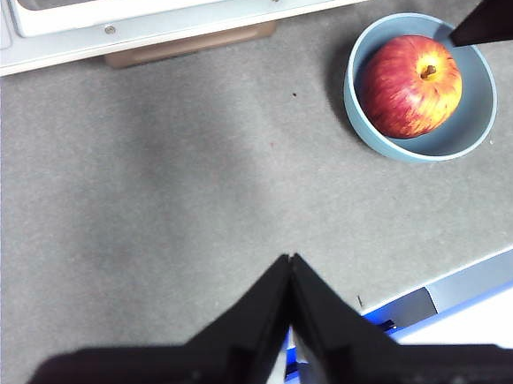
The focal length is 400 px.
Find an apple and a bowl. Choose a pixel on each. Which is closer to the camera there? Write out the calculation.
Apple: at (411, 79), depth: about 29.0 cm
Bowl: at (464, 130), depth: about 32.2 cm
Depths: 29.0 < 32.2
Answer: apple
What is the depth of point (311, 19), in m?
0.363
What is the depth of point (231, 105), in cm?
32.7
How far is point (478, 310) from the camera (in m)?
0.325
